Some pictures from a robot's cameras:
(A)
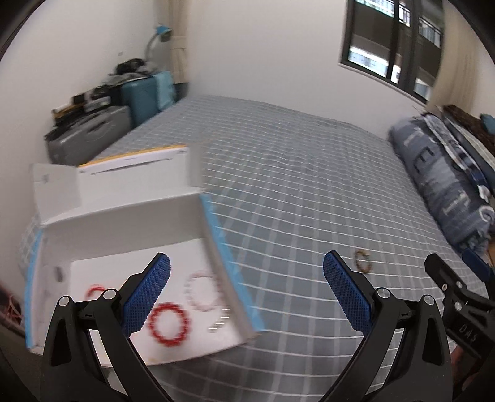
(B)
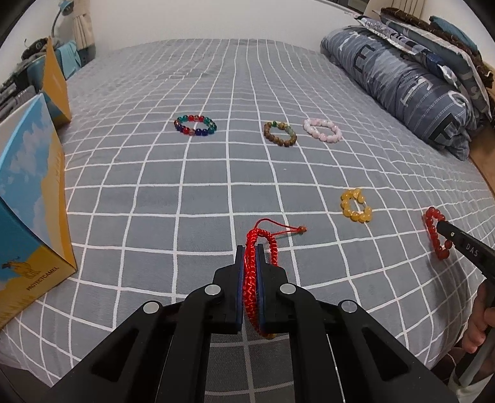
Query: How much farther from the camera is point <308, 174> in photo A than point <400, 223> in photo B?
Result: 442 mm
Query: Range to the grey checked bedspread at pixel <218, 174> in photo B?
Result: About 207 mm
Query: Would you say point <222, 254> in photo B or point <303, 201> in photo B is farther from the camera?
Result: Point <303, 201> in photo B
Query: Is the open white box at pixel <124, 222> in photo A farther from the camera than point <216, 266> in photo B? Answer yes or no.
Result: Yes
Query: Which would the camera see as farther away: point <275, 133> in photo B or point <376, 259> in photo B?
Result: Point <275, 133> in photo B
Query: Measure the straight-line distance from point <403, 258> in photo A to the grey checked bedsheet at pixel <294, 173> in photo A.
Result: About 449 mm
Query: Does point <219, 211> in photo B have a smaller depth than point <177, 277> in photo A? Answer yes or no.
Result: Yes
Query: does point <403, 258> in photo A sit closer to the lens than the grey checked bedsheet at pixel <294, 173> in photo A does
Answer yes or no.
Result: Yes
